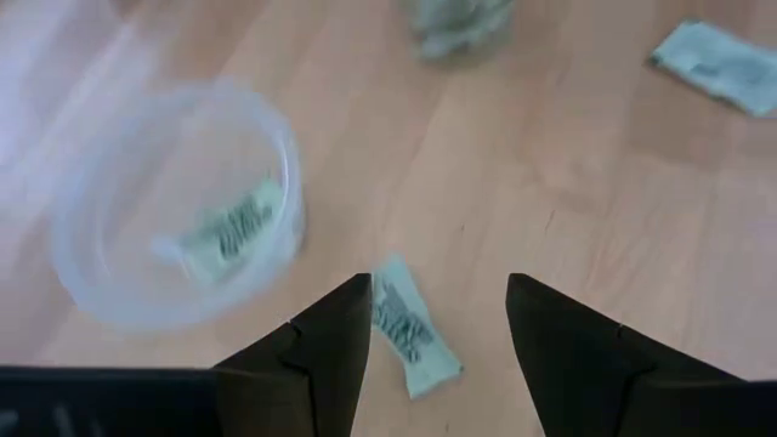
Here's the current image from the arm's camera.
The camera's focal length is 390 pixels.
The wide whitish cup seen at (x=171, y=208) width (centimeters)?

The wide whitish cup seen at (x=171, y=208): about 10.4 cm.

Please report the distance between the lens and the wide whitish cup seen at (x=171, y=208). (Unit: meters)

Looks like 0.214 m.

